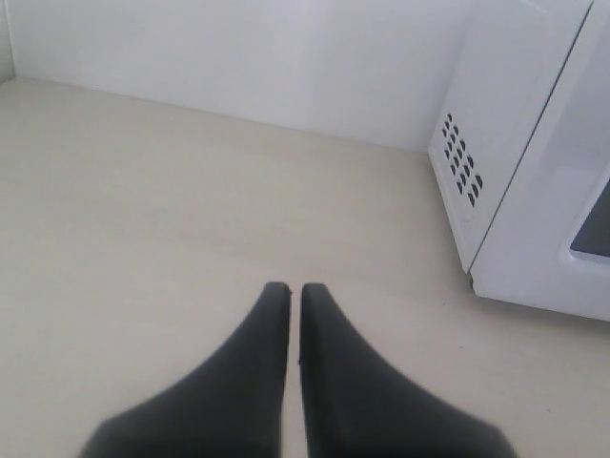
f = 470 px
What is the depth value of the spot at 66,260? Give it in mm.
392 mm.
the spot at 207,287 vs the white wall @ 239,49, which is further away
The white wall @ 239,49.
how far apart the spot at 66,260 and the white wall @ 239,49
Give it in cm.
35.4 cm.
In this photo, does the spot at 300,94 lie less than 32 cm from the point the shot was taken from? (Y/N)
N.
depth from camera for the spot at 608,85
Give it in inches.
11.3 in.
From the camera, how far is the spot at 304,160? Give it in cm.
60.5 cm.
